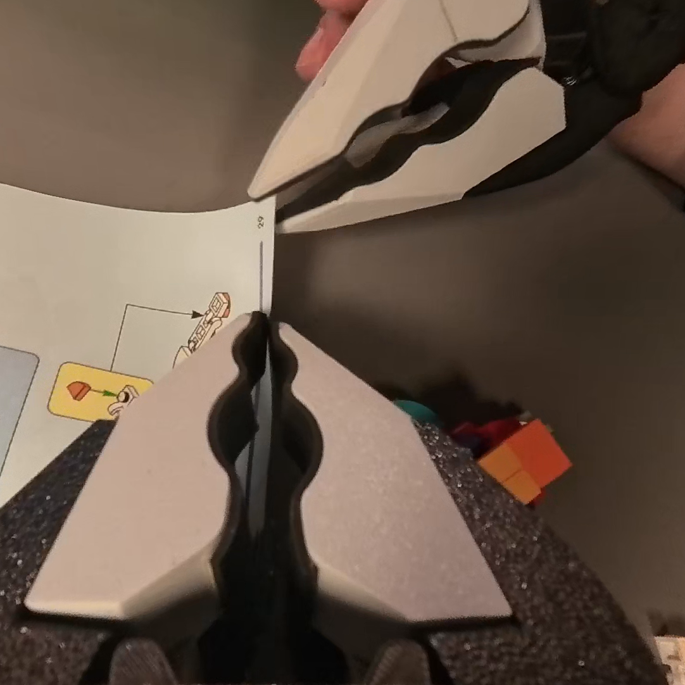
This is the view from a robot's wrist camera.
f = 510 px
how far is it the spot at (668,478) to the spot at (644,392)
a. 3.6 cm b. 5.4 cm c. 2.4 cm
a. 3.6 cm
Need to know if the spot at (505,286) is further from the camera than the spot at (603,227).
a. No b. Yes
a. No
Depth reading at the spot at (33,420)?
a. 37.9 cm b. 11.7 cm c. 21.0 cm d. 68.4 cm
b. 11.7 cm
how far between the spot at (33,420) and the spot at (603,227)
a. 5.8 cm b. 2.7 cm c. 26.6 cm d. 12.4 cm
c. 26.6 cm
What is the distance between the camera and the spot at (644,392)?
a. 34.8 cm b. 10.3 cm c. 15.4 cm d. 23.2 cm
d. 23.2 cm
Give me the depth of the spot at (485,292).
a. 5.2 cm b. 22.3 cm c. 10.8 cm
b. 22.3 cm
